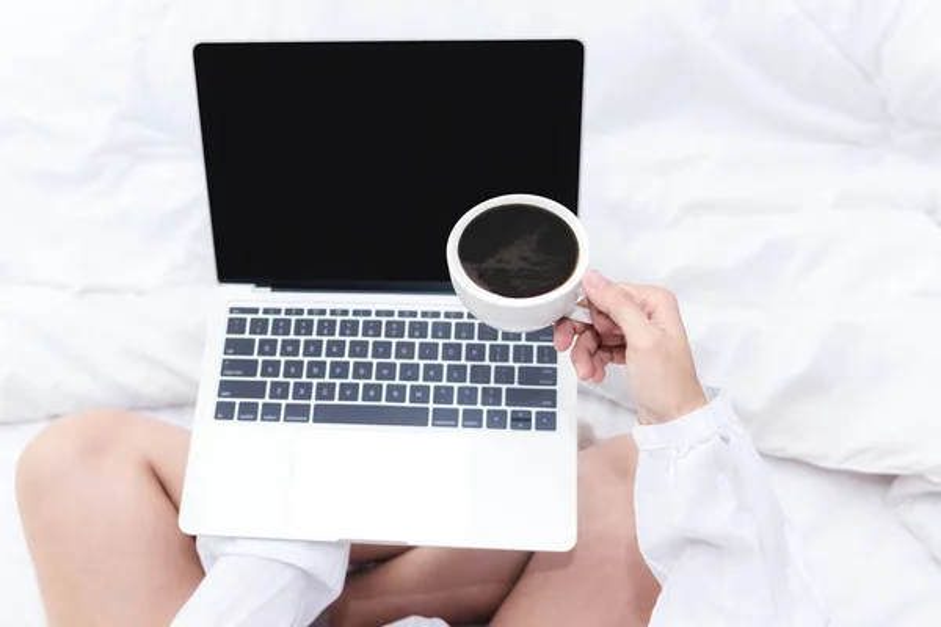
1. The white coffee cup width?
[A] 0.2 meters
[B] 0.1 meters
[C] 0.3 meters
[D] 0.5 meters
[B] 0.1 meters
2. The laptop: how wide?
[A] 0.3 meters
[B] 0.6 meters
[A] 0.3 meters
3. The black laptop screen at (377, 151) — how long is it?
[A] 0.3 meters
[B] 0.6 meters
[A] 0.3 meters
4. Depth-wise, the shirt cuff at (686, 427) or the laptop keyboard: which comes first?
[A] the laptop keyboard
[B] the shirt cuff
[B] the shirt cuff
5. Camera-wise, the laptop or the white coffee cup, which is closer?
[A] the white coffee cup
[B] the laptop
[A] the white coffee cup
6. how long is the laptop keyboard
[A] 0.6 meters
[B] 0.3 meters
[B] 0.3 meters
